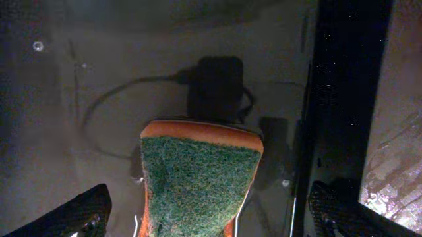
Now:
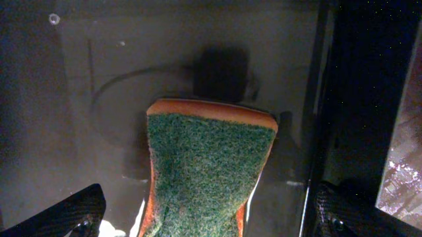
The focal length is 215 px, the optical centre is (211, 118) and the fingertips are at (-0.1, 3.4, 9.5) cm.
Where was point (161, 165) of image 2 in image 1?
[154, 185]
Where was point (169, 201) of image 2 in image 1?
[162, 219]
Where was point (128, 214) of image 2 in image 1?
[124, 229]
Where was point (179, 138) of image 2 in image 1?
[171, 159]
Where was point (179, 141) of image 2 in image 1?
[171, 162]
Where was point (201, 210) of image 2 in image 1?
[191, 228]
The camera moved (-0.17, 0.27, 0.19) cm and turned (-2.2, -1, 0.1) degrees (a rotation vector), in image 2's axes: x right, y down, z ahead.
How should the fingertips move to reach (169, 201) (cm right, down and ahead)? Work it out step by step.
Match in image 1: (162, 219)
Lens distortion: small
Without the rotation = (162, 219) rotated by (2.2, 1, -0.1) degrees = (167, 209)
Disparity in y = 209 − 201 = 8 px, too small to triangulate
Depth ≈ 9.5 cm
Right of the camera = (x − centre x) × depth / focal length = (169 − 211) × 9.5 / 215 = -1.9 cm
Down from the camera = (y − centre y) × depth / focal length = (201 − 118) × 9.5 / 215 = 3.7 cm
From the fingertips = (right, down, depth) − fingertips = (-1.9, 3.7, 9.5) − (-0.1, 3.4, 9.5) = (-1.8, 0.3, 0.0) cm
Between the fingers? yes
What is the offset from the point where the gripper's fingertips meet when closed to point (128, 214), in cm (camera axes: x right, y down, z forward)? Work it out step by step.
Match in image 1: (124, 229)
Lens distortion: small
Without the rotation = (124, 229) rotated by (2.2, 1, -0.1) degrees = (130, 218)
Disparity in y = 218 − 214 = 4 px, too small to triangulate
Depth ≈ 12.3 cm
Right of the camera = (x − centre x) × depth / focal length = (128 − 211) × 12.3 / 215 = -4.7 cm
Down from the camera = (y − centre y) × depth / focal length = (214 − 118) × 12.3 / 215 = 5.5 cm
From the fingertips = (right, down, depth) − fingertips = (-4.7, 5.5, 12.3) − (-0.1, 3.4, 9.5) = (-4.6, 2.1, 2.8) cm
Between the fingers? no
